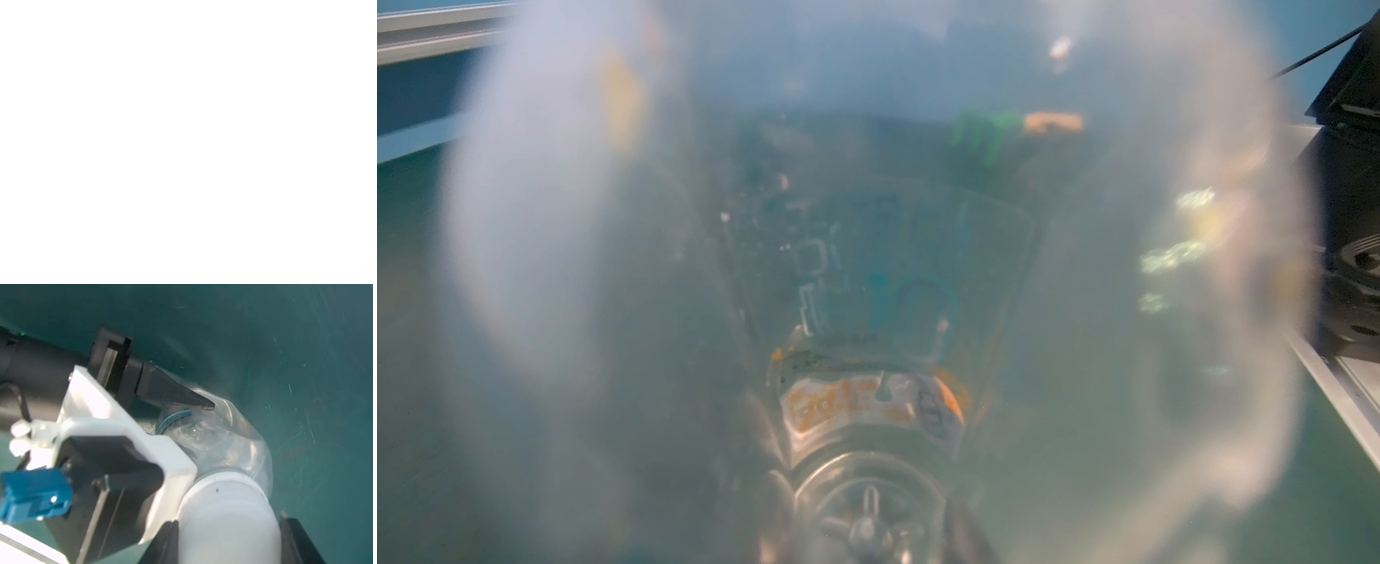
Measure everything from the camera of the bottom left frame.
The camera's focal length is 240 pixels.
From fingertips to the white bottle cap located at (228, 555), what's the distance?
My estimate: 0.8cm.
